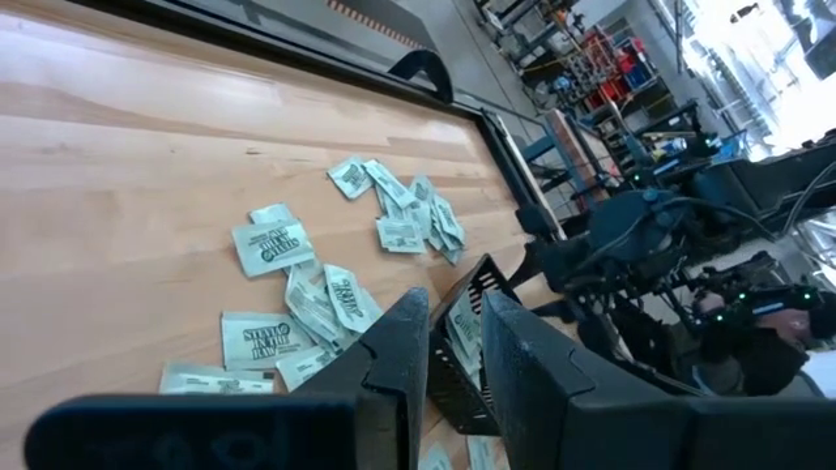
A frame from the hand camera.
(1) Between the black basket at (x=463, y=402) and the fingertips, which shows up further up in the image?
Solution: The fingertips are further up in the image.
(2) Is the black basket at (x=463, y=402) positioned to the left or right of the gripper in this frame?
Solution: Right, I think.
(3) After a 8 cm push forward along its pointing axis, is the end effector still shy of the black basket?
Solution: yes
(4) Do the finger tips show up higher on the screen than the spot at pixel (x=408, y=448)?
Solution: Yes.
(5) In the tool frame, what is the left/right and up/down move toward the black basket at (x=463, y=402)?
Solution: Shift 2.2 cm right and 17.9 cm down.
